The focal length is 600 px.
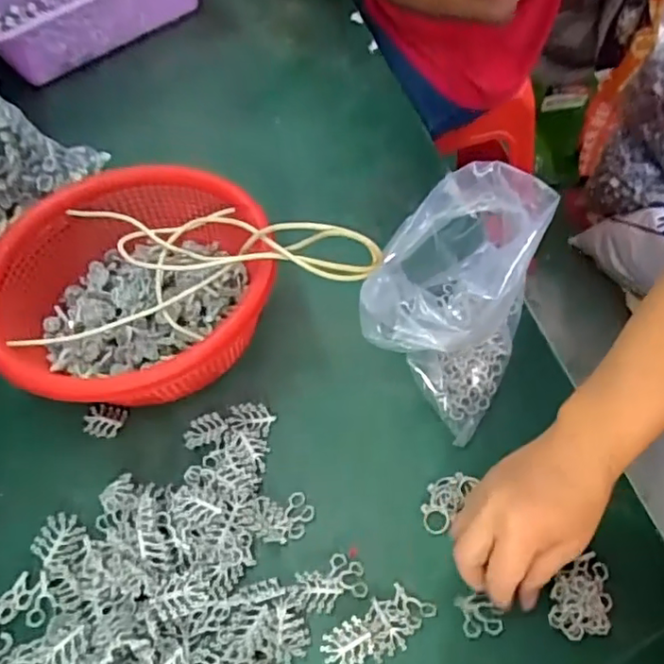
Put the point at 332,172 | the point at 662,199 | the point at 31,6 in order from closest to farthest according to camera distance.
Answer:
the point at 332,172
the point at 31,6
the point at 662,199

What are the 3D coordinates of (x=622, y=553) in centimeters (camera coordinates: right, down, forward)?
(21.2, 16.1, 40.1)

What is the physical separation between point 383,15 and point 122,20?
0.342m

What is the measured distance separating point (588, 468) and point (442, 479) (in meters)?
0.130

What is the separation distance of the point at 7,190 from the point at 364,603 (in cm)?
47.3

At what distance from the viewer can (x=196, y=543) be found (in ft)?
1.440

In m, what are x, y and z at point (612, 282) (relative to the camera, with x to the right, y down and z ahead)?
(0.628, -0.106, 1.275)

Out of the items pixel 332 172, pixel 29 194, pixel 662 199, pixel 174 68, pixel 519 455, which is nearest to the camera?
pixel 519 455

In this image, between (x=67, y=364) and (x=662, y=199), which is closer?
(x=67, y=364)

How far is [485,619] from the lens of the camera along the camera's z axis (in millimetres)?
386

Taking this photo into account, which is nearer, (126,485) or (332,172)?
(126,485)

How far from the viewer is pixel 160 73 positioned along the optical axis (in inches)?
31.71

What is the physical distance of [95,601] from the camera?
43.3 cm

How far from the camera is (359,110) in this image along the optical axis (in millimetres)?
727

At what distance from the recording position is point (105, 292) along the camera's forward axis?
555mm

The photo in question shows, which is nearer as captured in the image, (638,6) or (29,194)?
(29,194)

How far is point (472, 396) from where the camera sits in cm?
48.5

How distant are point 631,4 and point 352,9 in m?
0.885

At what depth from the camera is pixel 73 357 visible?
0.521 m

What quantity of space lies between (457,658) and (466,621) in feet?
0.079

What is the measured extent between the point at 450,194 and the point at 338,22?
1.465 feet

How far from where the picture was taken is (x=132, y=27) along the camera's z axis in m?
0.848

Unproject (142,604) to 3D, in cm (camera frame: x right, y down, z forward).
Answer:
(-12.4, 18.6, 41.5)
